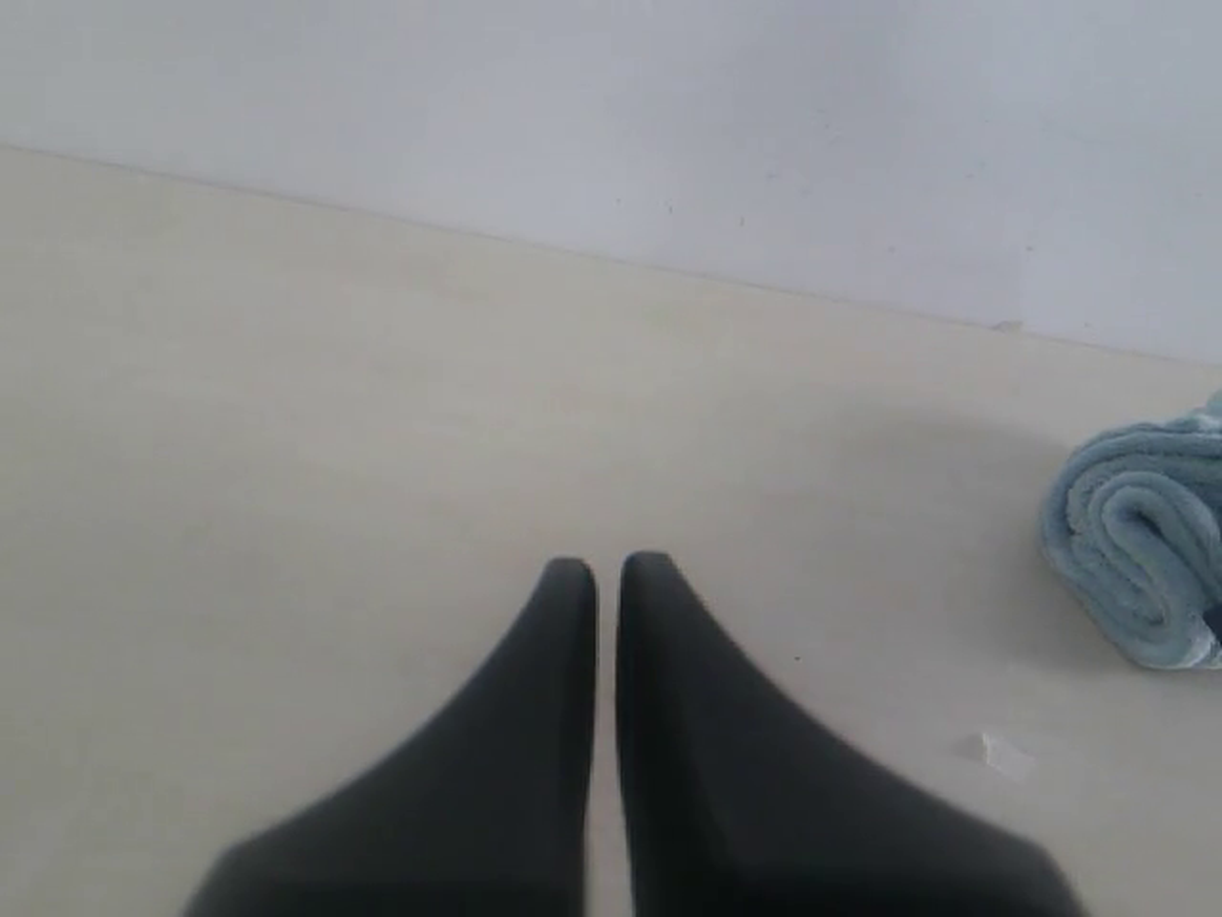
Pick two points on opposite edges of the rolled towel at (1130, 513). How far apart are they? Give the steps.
Real span ≈ 9.9 cm
Opposite edges: (1130, 426), (1130, 660)
Span in pixels = 660 - 426 = 234 px
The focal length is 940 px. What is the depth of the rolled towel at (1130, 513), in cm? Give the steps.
Depth = focal length · real span / span in pixels = 940 · 9.9 / 234 = 39.8 cm
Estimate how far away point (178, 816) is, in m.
0.271
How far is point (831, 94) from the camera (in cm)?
57.8
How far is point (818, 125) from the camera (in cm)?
58.9
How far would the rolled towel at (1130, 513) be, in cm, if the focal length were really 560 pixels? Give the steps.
Depth = focal length · real span / span in pixels = 560 · 9.9 / 234 = 23.7 cm
